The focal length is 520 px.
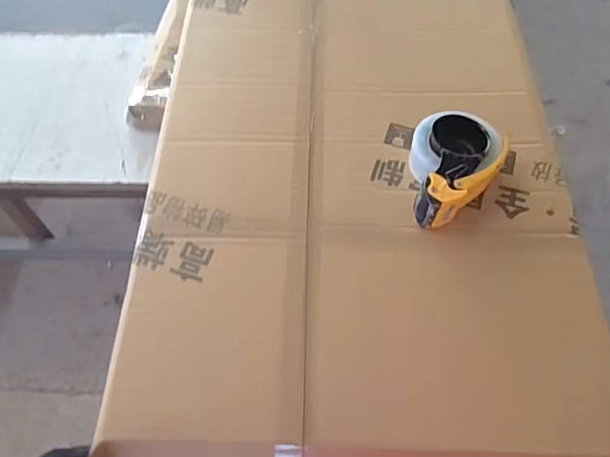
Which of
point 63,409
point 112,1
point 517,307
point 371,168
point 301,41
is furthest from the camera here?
point 63,409

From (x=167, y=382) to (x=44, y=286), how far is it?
1153 millimetres

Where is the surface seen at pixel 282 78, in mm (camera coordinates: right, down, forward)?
(-35, -239, 828)

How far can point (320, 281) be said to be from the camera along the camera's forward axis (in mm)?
641

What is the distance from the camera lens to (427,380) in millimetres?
624

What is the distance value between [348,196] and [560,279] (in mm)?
286

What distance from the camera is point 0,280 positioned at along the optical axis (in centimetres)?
156.7

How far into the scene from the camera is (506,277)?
66.1 cm

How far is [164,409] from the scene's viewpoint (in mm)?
589

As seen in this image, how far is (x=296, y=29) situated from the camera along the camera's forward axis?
2.929ft

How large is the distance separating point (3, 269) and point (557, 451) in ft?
5.159

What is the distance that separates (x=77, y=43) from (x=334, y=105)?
61.9 cm

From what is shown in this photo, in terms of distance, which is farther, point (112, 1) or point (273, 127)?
point (112, 1)

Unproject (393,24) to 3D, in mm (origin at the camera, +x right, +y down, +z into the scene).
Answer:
(152, -351, 894)

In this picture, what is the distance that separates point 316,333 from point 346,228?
14.9 cm

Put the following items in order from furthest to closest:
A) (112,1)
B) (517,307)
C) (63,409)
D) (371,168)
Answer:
1. (63,409)
2. (112,1)
3. (371,168)
4. (517,307)

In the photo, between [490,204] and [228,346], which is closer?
[228,346]

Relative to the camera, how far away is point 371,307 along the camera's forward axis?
0.648m

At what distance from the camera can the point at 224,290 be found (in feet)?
2.092

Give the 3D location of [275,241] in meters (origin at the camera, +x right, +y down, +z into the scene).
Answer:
(-0.039, 0.017, 0.672)

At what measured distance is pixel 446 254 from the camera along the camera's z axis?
68.0 centimetres

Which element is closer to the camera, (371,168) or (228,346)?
(228,346)

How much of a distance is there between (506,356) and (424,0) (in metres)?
0.643
